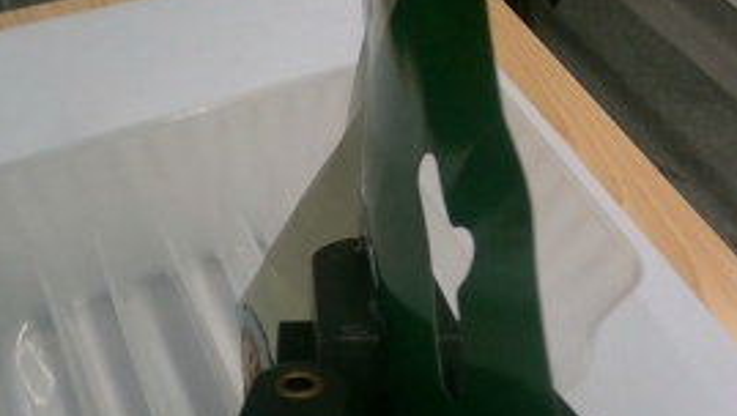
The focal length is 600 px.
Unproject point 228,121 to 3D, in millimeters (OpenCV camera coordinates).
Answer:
(-54, -33, 229)

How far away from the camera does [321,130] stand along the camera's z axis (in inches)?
10.23

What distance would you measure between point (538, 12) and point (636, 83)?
0.297m

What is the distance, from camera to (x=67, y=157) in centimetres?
20.3

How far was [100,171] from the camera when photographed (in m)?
0.213

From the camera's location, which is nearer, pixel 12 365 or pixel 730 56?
pixel 12 365

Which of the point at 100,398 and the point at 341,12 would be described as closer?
the point at 100,398

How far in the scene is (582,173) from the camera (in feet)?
1.245

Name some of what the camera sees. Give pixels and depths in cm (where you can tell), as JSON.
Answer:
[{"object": "open bin", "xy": [72, 324], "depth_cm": 25.4}, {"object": "green bag", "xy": [445, 201]}]

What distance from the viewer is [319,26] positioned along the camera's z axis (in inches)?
15.91

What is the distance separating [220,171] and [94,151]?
0.173 ft

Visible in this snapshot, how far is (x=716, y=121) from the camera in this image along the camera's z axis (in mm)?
1452

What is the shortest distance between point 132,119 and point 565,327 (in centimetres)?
25.1

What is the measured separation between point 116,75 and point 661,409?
1.120 ft

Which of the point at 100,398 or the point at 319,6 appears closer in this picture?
the point at 100,398

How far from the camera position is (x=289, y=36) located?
15.50 inches

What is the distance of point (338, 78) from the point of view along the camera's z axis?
0.803 ft

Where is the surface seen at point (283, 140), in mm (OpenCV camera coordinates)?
(-36, -28, 251)
